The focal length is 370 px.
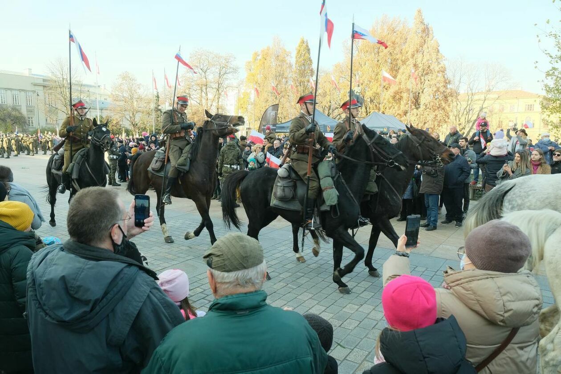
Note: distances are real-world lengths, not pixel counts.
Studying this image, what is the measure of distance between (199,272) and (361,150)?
333 cm

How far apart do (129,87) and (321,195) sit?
167 ft

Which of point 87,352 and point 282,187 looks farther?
point 282,187

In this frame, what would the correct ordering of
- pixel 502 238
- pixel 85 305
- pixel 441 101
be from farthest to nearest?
pixel 441 101 → pixel 502 238 → pixel 85 305

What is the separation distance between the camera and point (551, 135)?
32.2m

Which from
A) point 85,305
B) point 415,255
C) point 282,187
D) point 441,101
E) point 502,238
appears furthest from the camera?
point 441,101

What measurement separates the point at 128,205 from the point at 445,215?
9693 millimetres

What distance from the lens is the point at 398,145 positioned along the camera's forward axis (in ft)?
22.6

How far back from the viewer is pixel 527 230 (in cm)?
308

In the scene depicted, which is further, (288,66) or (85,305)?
(288,66)

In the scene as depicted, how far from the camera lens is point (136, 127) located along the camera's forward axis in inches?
1962

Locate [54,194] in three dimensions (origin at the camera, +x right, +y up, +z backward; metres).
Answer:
(-5.80, -0.19, -9.45)

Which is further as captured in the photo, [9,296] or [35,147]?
[35,147]

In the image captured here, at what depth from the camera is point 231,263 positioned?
1638 millimetres

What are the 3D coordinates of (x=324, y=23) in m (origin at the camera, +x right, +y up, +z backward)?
(0.70, 2.60, -5.86)

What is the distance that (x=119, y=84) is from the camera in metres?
49.8

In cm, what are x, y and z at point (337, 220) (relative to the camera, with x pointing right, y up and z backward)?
(87, -51, -559)

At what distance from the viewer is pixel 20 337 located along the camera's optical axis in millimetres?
2332

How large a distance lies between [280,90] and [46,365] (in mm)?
54165

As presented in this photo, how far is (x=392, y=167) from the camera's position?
609 centimetres

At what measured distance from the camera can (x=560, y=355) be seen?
2535mm

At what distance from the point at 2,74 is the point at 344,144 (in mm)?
91028

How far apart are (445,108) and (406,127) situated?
3693cm
